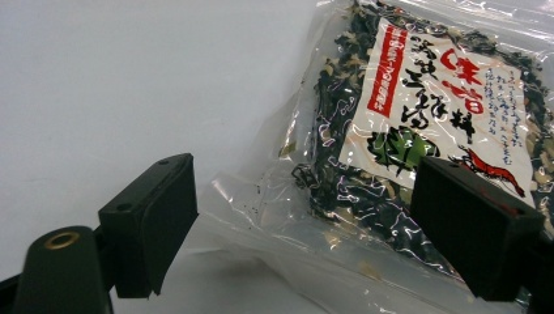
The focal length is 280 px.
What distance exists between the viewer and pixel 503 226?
0.209 feet

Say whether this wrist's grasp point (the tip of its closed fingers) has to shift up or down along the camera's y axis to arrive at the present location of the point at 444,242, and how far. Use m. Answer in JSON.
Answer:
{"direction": "down", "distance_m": 0.018}

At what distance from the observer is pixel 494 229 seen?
0.07 meters

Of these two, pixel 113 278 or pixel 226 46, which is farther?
pixel 226 46

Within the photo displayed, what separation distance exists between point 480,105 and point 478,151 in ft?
0.11

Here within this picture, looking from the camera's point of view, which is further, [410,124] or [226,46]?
[226,46]

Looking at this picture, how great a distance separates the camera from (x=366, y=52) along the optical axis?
17.0cm

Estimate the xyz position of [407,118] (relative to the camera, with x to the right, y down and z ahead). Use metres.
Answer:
(0.069, -0.021, 0.150)

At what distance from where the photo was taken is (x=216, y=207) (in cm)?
14.0

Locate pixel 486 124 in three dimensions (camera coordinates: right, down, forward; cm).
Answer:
(11.8, -1.8, 15.8)

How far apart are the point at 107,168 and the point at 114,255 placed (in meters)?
0.09

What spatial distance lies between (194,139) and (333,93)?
79 mm

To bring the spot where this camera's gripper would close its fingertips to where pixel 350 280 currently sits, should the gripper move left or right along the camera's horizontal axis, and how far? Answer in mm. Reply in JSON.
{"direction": "right", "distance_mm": 23}

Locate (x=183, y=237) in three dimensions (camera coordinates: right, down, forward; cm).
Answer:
(-2.8, 2.4, 8.5)

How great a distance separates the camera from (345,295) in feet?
0.41

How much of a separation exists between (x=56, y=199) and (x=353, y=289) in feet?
0.47

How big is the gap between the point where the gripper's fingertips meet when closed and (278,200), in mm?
36

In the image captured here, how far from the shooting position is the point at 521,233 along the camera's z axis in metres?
0.06

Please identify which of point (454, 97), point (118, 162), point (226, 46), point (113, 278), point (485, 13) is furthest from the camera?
point (485, 13)

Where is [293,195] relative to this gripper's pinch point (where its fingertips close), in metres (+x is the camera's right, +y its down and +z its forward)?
(-0.001, 0.012, 0.033)

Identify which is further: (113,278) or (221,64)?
(221,64)

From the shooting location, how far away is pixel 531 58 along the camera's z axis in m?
0.22

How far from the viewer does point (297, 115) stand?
0.552ft

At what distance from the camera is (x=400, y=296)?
0.424 feet

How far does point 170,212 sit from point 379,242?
0.298 ft

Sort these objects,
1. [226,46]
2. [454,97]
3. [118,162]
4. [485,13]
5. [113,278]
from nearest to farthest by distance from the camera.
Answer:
[113,278], [118,162], [454,97], [226,46], [485,13]

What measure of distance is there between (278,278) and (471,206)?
8.5 centimetres
